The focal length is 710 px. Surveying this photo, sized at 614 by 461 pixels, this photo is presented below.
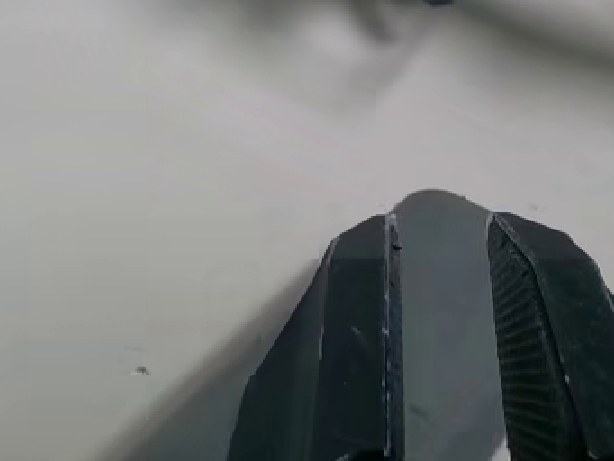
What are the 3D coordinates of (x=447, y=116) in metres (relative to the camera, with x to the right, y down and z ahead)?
(0.055, -0.045, 0.272)

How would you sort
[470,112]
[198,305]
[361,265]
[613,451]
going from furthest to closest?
[470,112] > [198,305] > [361,265] > [613,451]

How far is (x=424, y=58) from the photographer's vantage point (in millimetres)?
295

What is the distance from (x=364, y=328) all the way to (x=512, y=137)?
219 millimetres

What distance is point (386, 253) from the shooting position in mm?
82

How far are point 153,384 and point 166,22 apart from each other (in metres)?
0.156

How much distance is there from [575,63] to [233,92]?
0.161m

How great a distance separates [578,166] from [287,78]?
118 mm

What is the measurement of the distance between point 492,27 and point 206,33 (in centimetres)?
13.3

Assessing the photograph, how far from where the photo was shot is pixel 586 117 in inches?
11.29

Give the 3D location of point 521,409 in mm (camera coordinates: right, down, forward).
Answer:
(24, 20, 77)

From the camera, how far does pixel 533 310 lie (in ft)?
0.239

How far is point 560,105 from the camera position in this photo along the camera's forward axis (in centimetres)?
28.9

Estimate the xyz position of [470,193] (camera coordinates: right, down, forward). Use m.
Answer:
(0.058, -0.013, 0.246)

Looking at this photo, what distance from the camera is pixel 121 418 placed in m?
0.181

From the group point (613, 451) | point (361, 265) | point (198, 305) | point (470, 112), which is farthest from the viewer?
point (470, 112)

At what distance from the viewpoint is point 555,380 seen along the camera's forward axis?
0.065 m

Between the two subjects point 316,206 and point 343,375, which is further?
point 316,206

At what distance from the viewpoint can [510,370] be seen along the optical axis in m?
0.083

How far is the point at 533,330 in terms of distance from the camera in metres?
0.072

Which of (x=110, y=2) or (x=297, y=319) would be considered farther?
(x=110, y=2)

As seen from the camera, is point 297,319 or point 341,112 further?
point 341,112

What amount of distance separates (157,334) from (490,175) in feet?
0.427
